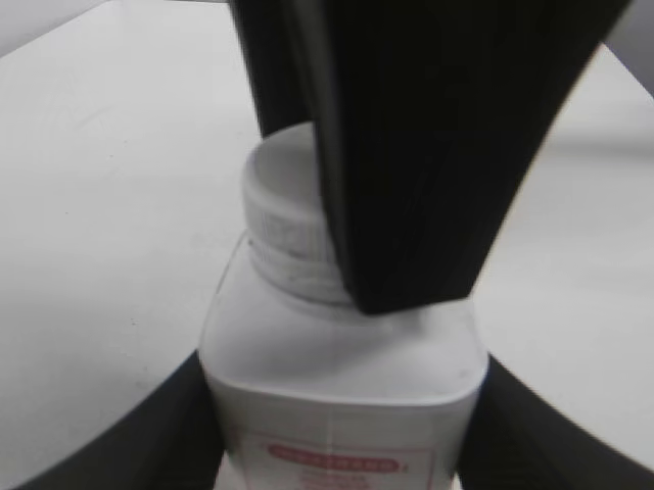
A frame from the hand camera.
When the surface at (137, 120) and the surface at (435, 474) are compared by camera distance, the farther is the surface at (137, 120).
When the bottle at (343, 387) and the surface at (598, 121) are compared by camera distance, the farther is the surface at (598, 121).
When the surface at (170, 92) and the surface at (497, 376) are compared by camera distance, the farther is the surface at (170, 92).
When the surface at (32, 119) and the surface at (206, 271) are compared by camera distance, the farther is the surface at (32, 119).
